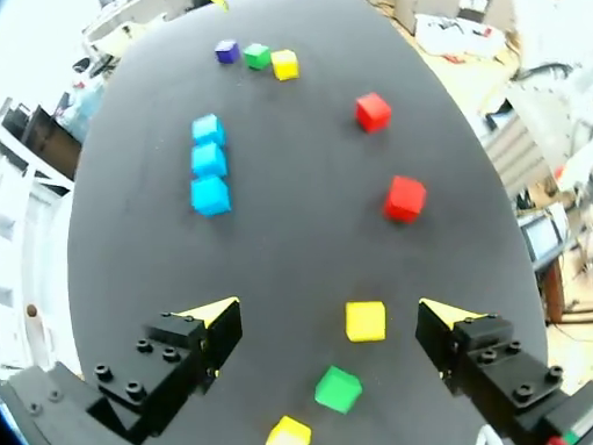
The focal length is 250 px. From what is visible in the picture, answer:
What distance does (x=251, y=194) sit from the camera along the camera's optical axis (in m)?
0.268

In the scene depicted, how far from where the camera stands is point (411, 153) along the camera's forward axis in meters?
0.259

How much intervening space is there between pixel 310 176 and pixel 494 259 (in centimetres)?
23.7

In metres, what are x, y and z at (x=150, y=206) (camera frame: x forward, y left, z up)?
(0.283, 0.196, 0.019)

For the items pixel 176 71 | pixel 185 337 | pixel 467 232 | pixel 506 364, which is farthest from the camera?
pixel 176 71

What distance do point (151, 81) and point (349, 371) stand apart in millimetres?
580

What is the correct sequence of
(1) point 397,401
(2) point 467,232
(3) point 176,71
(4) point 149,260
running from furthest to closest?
(3) point 176,71
(4) point 149,260
(2) point 467,232
(1) point 397,401

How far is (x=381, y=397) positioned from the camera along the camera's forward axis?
189 mm

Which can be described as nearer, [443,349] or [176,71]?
[443,349]

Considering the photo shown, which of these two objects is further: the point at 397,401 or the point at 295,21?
the point at 295,21

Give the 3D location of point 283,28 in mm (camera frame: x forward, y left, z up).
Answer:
(371, 40, 380)

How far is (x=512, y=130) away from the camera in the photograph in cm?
38.5

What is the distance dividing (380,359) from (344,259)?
4.28 inches

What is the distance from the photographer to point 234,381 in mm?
211

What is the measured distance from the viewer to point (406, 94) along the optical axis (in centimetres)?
28.7

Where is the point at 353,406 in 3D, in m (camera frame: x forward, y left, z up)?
(0.190, -0.050, -0.186)

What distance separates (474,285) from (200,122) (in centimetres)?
37.5

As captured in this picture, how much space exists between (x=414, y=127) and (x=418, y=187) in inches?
4.27

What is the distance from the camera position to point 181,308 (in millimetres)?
240

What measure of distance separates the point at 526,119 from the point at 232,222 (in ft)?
1.983

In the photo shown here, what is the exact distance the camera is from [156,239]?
0.267 metres

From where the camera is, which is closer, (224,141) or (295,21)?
(224,141)

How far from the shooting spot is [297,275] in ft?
0.776
